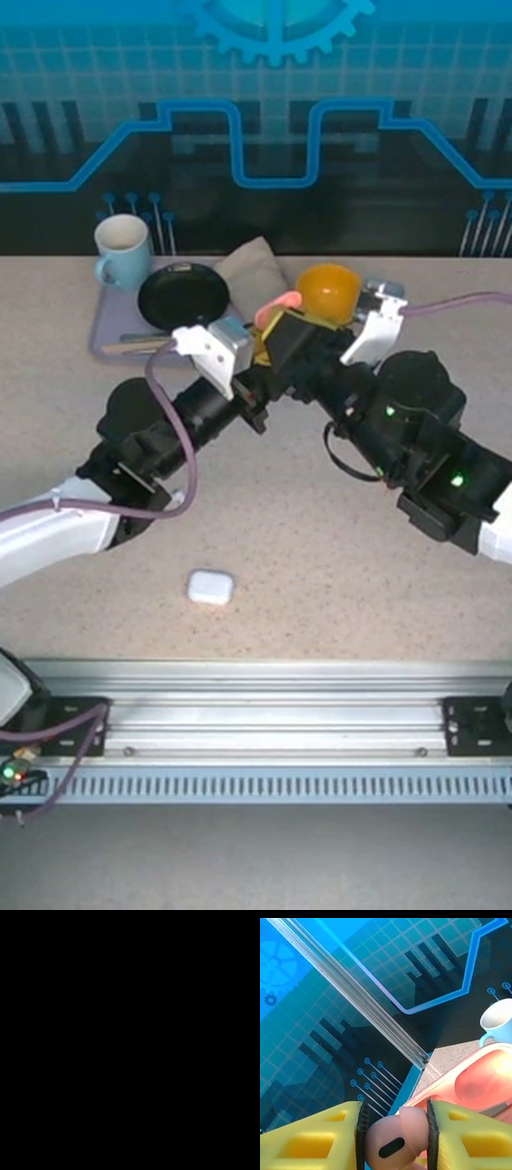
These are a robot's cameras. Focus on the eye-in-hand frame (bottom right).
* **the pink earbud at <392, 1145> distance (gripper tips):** 0.4 in
